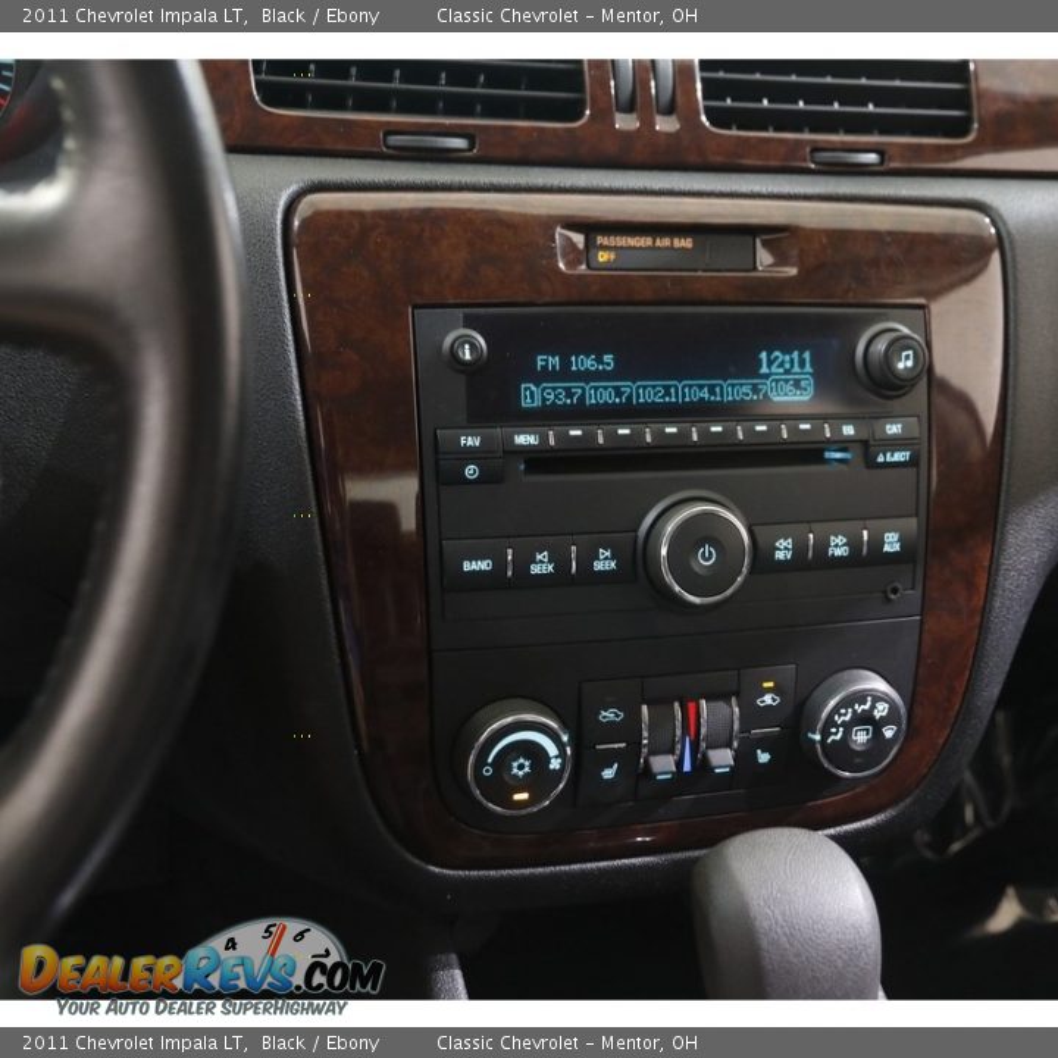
measured depth of the radio display screen: 76.9 cm
farther item, point (1019, 523) vs the gear shift lever: Point (1019, 523)
the temperature dial at pixel (515, 756) range from camera: 77.3 cm
the center console camera distance: 77.1 cm
camera depth of the wood grain trim panel at pixel (523, 271): 75.3 cm
point (523, 373) or point (212, 240) nearer camera: Point (212, 240)
viewer distance to point (504, 785): 77.5 cm
the center console at pixel (650, 506) distance from the radio display screen at pixel (672, 362): 5.6 cm
